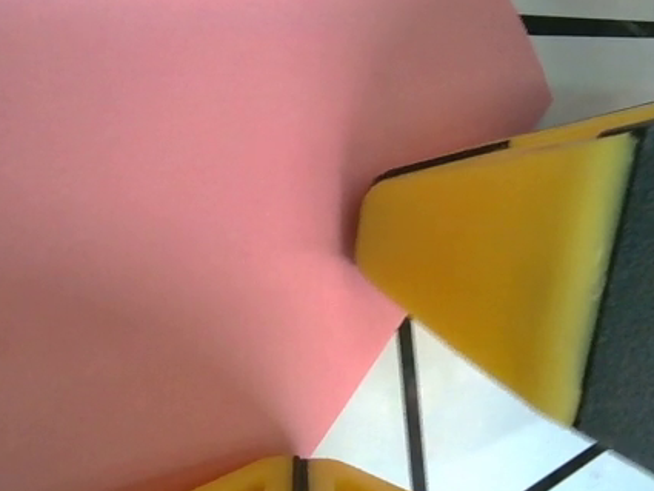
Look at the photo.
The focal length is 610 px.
pixel (x=208, y=183) z-depth: 8.5 cm
depth reading for the sheet seen at (x=110, y=203): 7.6 cm
farther from viewpoint pixel (x=419, y=473) vs pixel (x=14, y=451): pixel (x=419, y=473)
nearest to cam (pixel (x=420, y=116)|pixel (x=554, y=111)): pixel (x=420, y=116)
pixel (x=234, y=480) distance from lens: 8.0 cm
pixel (x=567, y=159) depth from viewpoint: 7.1 cm
spatial distance the sheet seen at (x=110, y=203) to pixel (x=14, y=451): 3.2 cm
